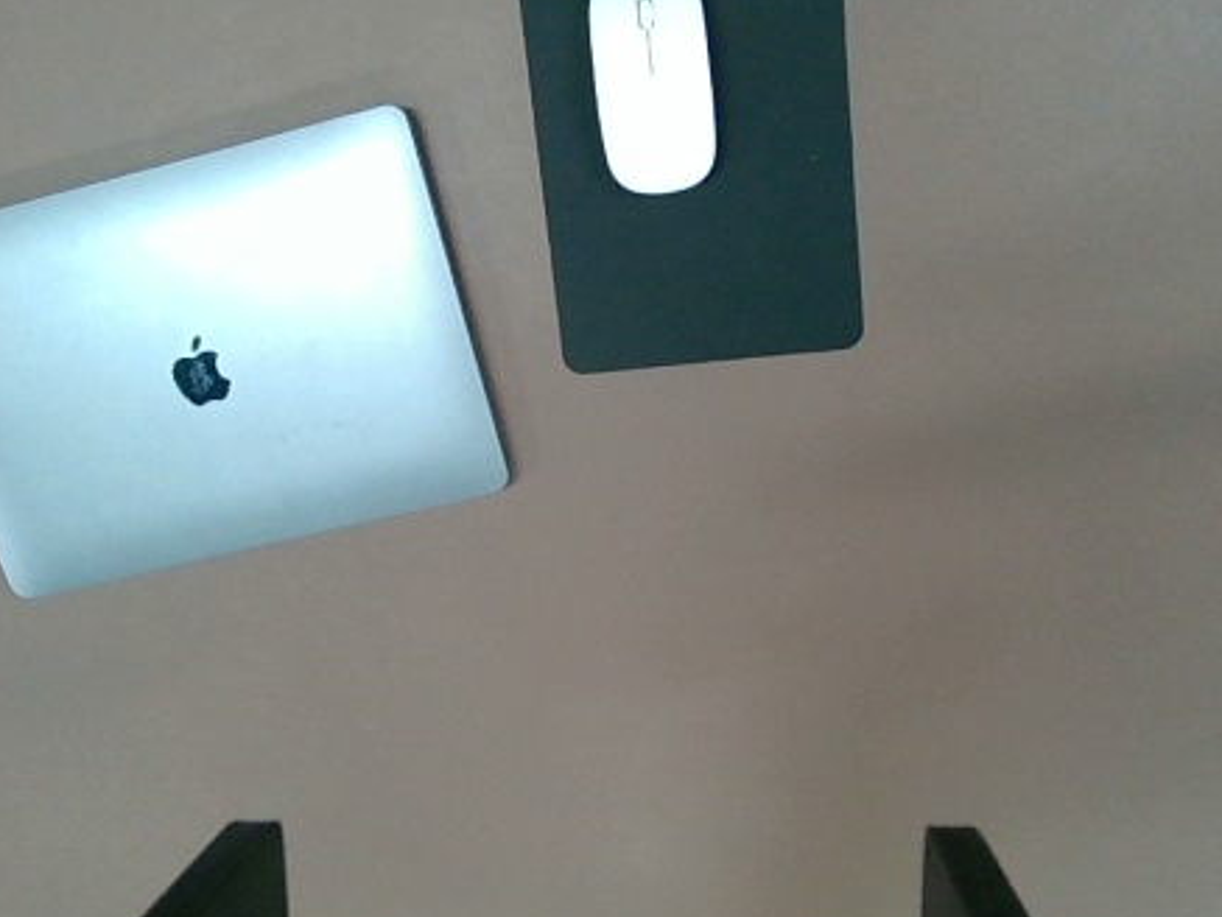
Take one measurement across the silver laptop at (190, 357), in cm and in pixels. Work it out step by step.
Real span ≈ 21.1 cm
Edge pixels: (141, 174), (241, 546)
Span in the image = √((241 − 141)² + (546 − 174)²) = 385 px
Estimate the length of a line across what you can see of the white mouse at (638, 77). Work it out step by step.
Real span ≈ 5.7 cm
Edge pixels: (593, 82), (708, 71)
Span in the image = √((708 − 593)² + (82 − 71)²) = 116 px
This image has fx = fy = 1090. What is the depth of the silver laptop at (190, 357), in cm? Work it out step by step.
Distance = focal length × real span / span in the image = 1090 × 21.1 / 385 = 59.7 cm
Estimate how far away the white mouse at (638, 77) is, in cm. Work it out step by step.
Distance = focal length × real span / span in the image = 1090 × 5.7 / 116 = 53.6 cm
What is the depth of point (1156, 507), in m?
0.61
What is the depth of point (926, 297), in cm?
58.6
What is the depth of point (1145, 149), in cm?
56.5
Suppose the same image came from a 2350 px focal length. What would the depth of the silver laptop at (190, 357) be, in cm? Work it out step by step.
Distance = focal length × real span / span in the image = 2350 × 21.1 / 385 = 128.8 cm
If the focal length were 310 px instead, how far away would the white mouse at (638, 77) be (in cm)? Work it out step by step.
Distance = focal length × real span / span in the image = 310 × 5.7 / 116 = 15.2 cm
